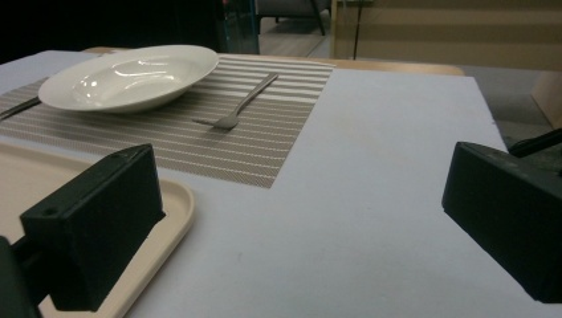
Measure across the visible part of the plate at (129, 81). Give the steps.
Real size ~ 19.6 cm
Edge pixels: (38, 94), (213, 69)
Size in the image = sqrt((213 - 38)**2 + (94 - 69)**2) = 177 px
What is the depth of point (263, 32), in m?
3.444
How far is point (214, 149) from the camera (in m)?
0.279
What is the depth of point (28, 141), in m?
0.311
